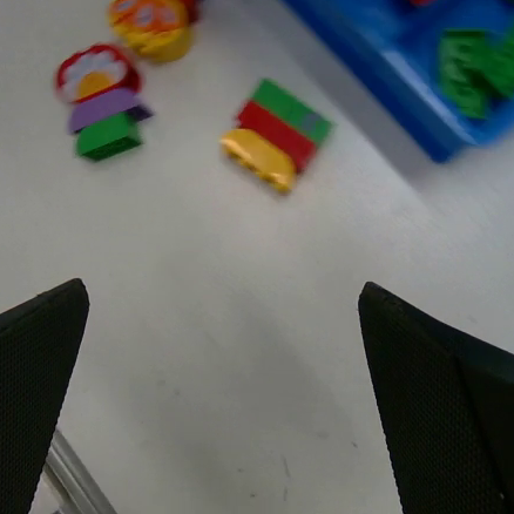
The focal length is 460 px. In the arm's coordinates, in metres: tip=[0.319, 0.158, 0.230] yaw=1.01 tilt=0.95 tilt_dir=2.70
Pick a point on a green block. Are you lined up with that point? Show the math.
Green block: pixel (114, 134)
Spot straight below the gripper: (279, 275)
Offset right in the image: about -0.127 m
Offset up in the image: about 0.109 m
Image right, in the arm's axes = (cos(yaw), sin(yaw)) = (cos(1.01), sin(1.01)) = (0.532, 0.847)
Image up, in the arm's axes = (-sin(yaw), cos(yaw)) = (-0.847, 0.532)
Move = offset right * image right + offset up * image up = -0.127 * (0.532, 0.847) + 0.109 * (-0.847, 0.532) = (-0.160, -0.050) m
New position = tip + move = (0.319, 0.158) + (-0.160, -0.050) = (0.159, 0.108) m
Length of the move = sqrt((-0.160)^2 + (-0.050)^2) = 0.168 m
Lined up (within 0.02 m)? 0.168 >= 0.02, so no
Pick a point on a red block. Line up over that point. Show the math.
Red block: pixel (255, 119)
Spot straight below the gripper: (279, 275)
Offset right in the image: about -0.016 m
Offset up in the image: about 0.115 m
Image right, in the arm's axes = (cos(yaw), sin(yaw)) = (cos(1.01), sin(1.01)) = (0.532, 0.847)
Image up, in the arm's axes = (-sin(yaw), cos(yaw)) = (-0.847, 0.532)
Move = offset right * image right + offset up * image up = -0.016 * (0.532, 0.847) + 0.115 * (-0.847, 0.532) = (-0.106, 0.048) m
New position = tip + move = (0.319, 0.158) + (-0.106, 0.048) = (0.213, 0.206) m
Length of the move = sqrt((-0.106)^2 + 0.048^2) = 0.116 m
Lined up to begin with (within 0.02 m)? 0.116 >= 0.02, so no
